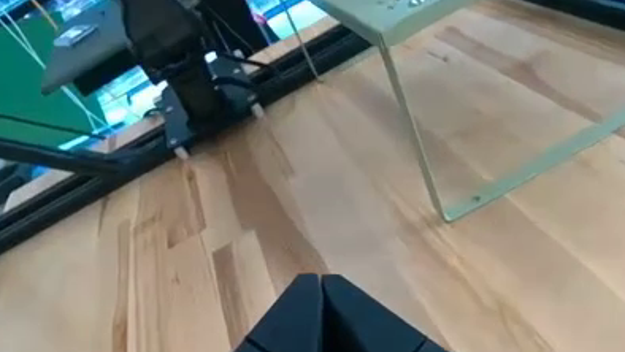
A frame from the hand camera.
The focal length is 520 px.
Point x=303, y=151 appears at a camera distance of 0.523 m.
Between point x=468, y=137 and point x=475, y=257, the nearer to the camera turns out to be point x=475, y=257.
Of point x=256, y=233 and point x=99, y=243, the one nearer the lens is point x=256, y=233.
